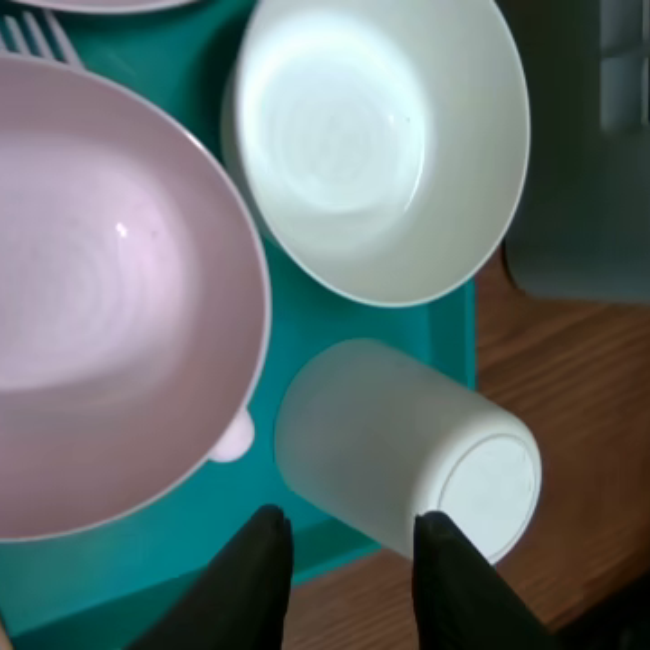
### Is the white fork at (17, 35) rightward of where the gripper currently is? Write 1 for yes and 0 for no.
0

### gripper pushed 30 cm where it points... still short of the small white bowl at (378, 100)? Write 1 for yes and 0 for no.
0

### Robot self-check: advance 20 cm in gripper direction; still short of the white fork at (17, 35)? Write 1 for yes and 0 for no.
0

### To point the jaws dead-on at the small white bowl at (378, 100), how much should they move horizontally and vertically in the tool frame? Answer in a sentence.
Aligning the claw with the small white bowl at (378, 100) in the tool frame takes 1.0 cm right and 5.0 cm up.

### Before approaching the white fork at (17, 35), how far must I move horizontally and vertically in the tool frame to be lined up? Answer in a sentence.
Aligning the claw with the white fork at (17, 35) in gripper coordinates takes 9.7 cm left and 7.4 cm up.

